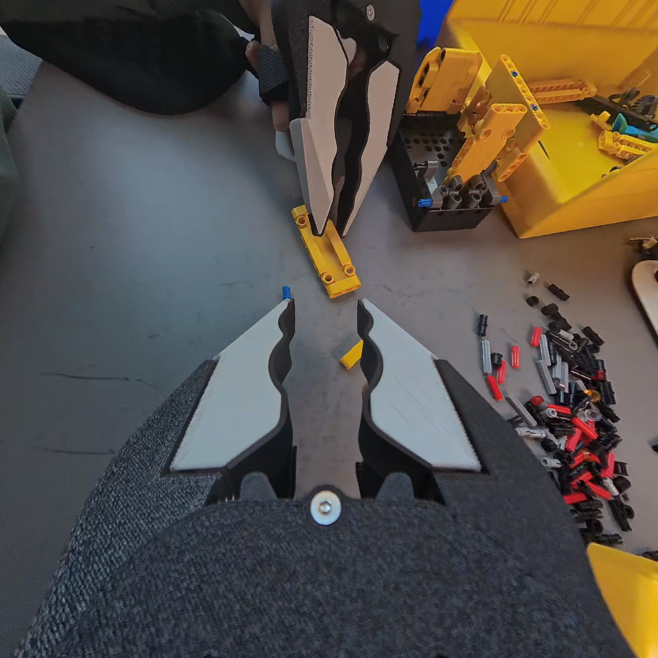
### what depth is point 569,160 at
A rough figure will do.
About 28 cm

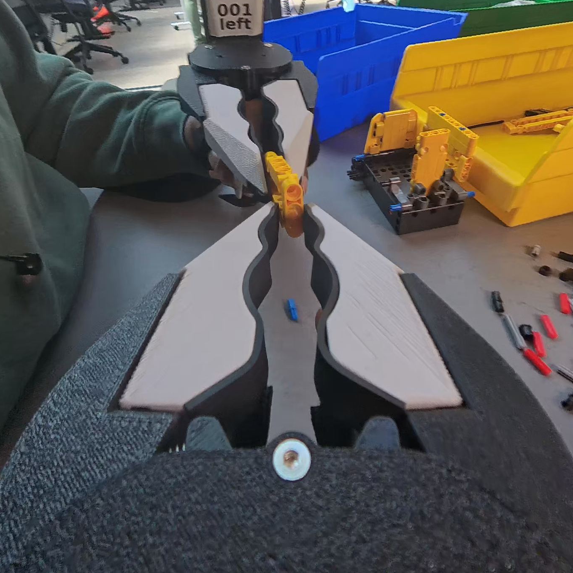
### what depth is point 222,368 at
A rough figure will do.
About 7 cm

